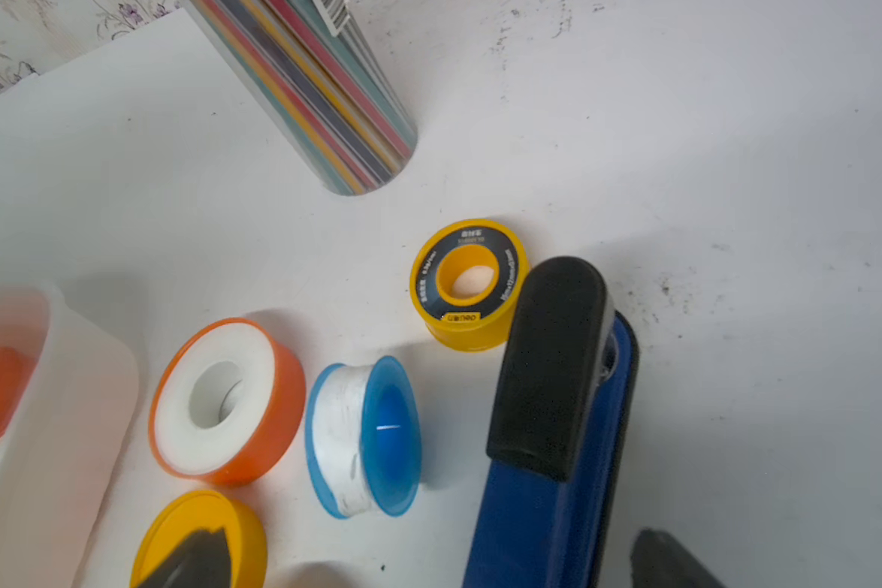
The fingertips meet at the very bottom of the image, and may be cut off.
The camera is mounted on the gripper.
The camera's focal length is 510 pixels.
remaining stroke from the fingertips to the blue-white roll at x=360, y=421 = 0.07 metres.
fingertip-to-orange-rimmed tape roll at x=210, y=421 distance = 0.18 metres.
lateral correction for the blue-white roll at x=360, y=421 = Left.
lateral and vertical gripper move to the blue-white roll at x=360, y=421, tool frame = 0.02 metres left; 0.03 metres down.
